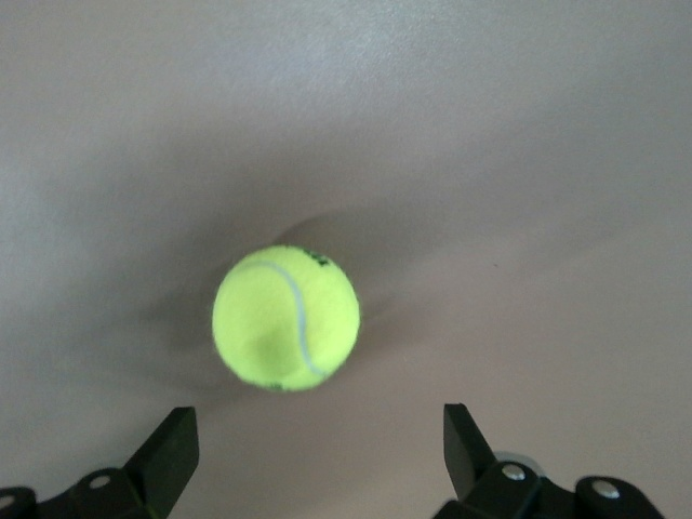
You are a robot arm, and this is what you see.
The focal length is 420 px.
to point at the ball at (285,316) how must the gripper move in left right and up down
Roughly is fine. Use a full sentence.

The horizontal and vertical correction to target the ball at (285,316) is 16 millimetres to the left and 34 millimetres up.

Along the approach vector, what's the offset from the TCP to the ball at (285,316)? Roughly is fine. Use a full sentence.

The gripper's remaining advance to be level with the ball at (285,316) is 21 millimetres.

